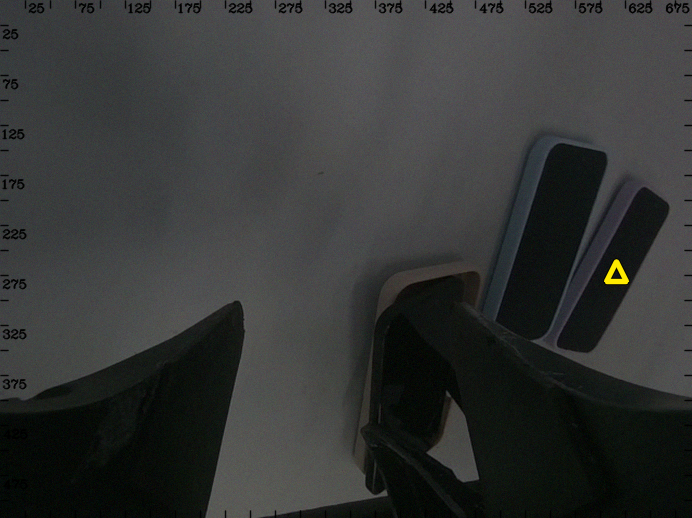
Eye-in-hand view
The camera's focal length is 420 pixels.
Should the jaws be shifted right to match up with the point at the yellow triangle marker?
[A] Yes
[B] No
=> A
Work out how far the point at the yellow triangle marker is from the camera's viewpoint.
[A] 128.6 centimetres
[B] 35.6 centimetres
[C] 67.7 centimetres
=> B
